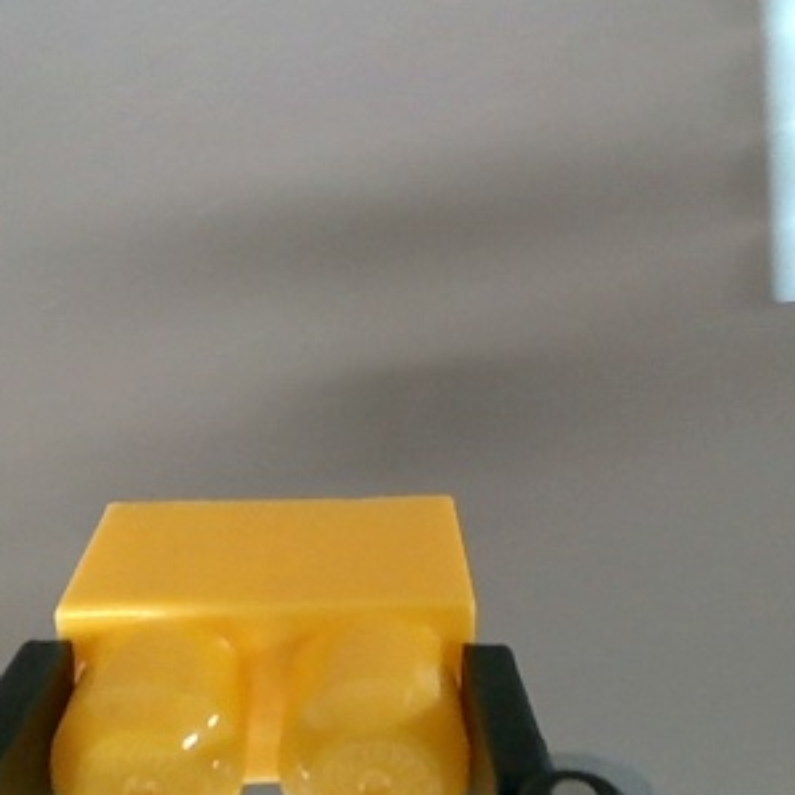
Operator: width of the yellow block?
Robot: 5.4 centimeters
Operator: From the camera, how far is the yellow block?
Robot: 15.1 centimeters
